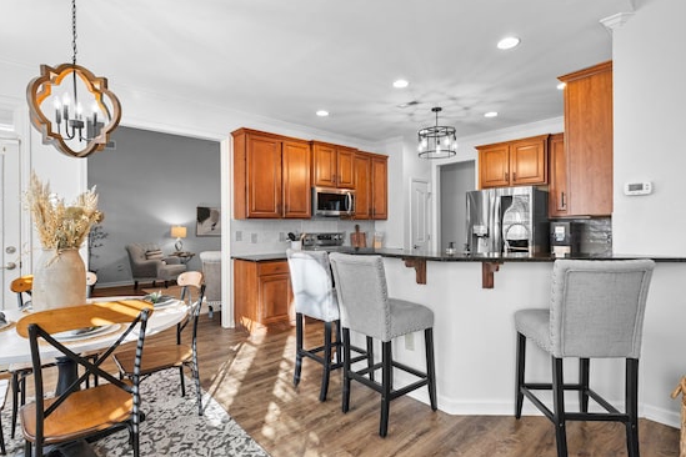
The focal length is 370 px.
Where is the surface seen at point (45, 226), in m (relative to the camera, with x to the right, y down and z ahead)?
(-1.46, -0.01, 1.88)

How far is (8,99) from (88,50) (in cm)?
93

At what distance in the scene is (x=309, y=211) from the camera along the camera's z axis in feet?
17.2

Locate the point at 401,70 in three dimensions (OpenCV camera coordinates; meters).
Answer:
(0.55, -1.47, 3.43)

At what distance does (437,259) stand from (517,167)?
346 centimetres

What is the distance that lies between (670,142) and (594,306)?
4.35 feet

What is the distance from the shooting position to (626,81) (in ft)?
7.91

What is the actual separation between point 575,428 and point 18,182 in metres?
4.67

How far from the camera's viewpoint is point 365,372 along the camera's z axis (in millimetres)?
2478

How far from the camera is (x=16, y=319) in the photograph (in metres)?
2.13

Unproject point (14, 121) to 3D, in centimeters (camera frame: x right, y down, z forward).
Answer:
(-289, -94, 338)

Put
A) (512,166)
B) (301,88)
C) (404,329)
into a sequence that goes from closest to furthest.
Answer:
(404,329) < (301,88) < (512,166)

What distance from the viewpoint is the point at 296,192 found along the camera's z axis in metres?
5.06

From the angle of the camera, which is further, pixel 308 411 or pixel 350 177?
pixel 350 177

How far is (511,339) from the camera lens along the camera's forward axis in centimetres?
233

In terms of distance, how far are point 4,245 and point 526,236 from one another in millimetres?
5399

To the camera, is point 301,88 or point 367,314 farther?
point 301,88

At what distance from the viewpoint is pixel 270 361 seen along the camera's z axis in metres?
3.36

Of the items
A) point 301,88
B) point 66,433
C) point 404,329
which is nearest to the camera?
point 66,433

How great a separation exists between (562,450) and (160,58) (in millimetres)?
3931

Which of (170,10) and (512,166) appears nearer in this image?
(170,10)

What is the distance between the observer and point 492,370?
2.35 metres

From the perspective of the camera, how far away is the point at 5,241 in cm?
332
